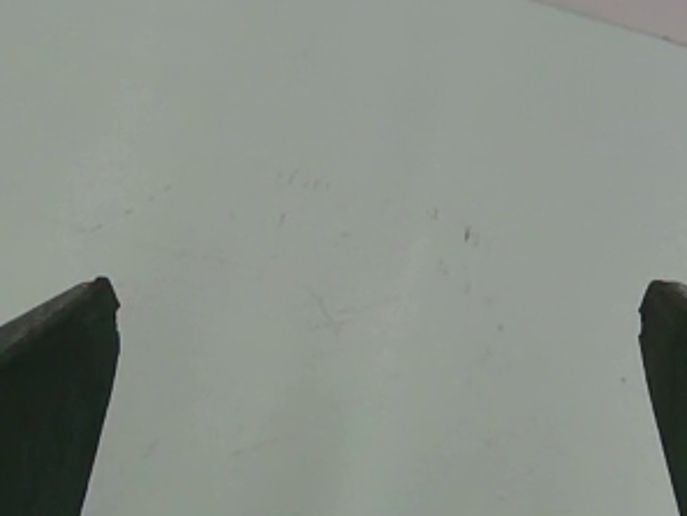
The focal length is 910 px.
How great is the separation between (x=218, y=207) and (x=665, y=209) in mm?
273

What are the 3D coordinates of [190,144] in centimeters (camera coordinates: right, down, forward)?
(-8.7, -6.5, 51.9)

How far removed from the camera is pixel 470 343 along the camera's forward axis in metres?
0.476

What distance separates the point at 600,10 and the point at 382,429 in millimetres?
370

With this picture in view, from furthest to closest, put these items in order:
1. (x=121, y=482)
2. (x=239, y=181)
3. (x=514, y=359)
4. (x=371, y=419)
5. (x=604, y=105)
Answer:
1. (x=604, y=105)
2. (x=239, y=181)
3. (x=514, y=359)
4. (x=371, y=419)
5. (x=121, y=482)

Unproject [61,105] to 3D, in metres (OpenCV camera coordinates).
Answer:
(-0.161, -0.088, 0.521)

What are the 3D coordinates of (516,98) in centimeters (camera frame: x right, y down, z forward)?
(11.4, -10.5, 58.5)

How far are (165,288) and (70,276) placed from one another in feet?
0.154

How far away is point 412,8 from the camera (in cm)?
61.9

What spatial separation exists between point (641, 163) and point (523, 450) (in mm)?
224

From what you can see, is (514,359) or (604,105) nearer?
(514,359)

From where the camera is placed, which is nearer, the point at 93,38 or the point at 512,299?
the point at 512,299

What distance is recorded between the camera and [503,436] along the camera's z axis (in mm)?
449

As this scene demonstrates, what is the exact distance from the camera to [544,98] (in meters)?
0.589

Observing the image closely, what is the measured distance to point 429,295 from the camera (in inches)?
19.24

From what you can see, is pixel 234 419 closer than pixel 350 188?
Yes

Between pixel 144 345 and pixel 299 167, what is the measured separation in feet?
0.465

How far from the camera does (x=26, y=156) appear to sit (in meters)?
0.497

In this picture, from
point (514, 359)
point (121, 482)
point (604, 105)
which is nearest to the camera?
point (121, 482)

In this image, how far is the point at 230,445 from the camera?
423 mm

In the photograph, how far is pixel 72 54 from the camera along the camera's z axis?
0.544 m

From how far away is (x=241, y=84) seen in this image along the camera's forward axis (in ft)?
1.811

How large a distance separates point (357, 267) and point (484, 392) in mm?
95
